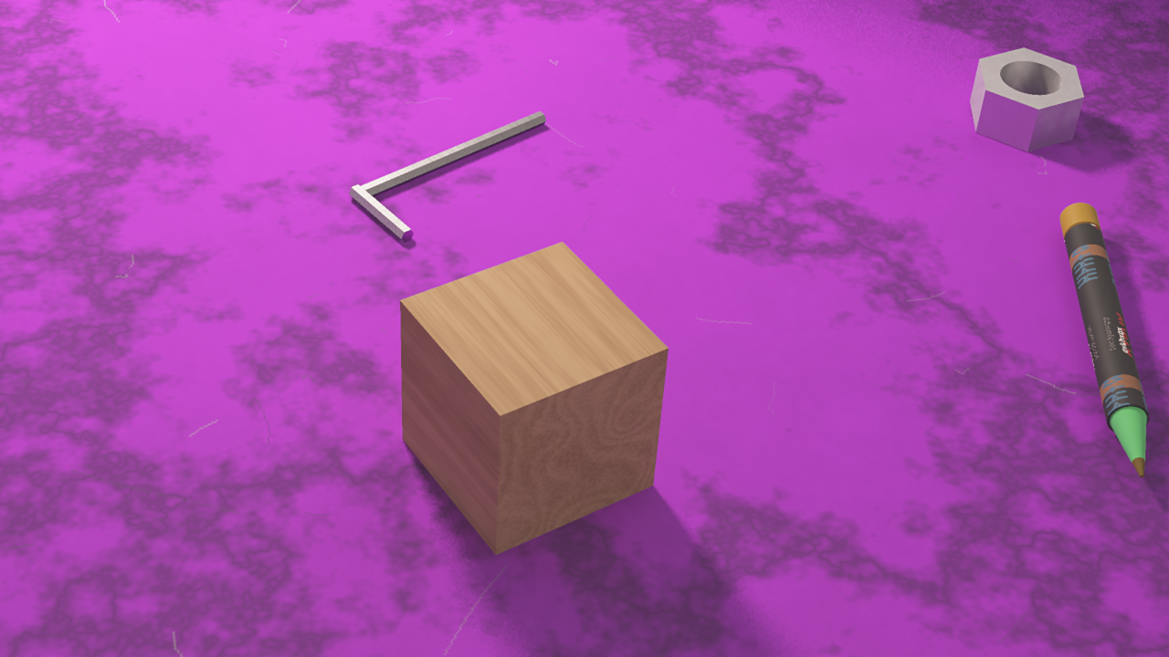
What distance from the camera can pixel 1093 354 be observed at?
0.521 meters

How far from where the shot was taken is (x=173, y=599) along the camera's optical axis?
0.444 m

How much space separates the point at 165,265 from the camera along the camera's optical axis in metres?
0.539

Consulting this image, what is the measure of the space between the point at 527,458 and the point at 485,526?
26 mm

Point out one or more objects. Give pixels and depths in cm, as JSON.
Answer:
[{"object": "marker", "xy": [1106, 331], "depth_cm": 52.2}, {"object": "nut", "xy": [1026, 99], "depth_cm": 59.8}]

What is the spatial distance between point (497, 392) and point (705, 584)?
73mm

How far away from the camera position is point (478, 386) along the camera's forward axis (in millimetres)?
436

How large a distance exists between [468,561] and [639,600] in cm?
4.3

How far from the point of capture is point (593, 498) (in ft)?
1.541

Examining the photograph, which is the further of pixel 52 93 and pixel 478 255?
pixel 52 93

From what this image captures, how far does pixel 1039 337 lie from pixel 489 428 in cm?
18.4

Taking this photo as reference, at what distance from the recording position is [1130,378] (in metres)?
0.506

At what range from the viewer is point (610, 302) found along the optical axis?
46.2cm

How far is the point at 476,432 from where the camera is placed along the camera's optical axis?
1.459ft

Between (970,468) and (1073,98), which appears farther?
(1073,98)

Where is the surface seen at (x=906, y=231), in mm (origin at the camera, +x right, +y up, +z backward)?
(99, 30, -570)

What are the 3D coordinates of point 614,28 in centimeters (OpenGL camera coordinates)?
(1.0, 10.5, -65.0)
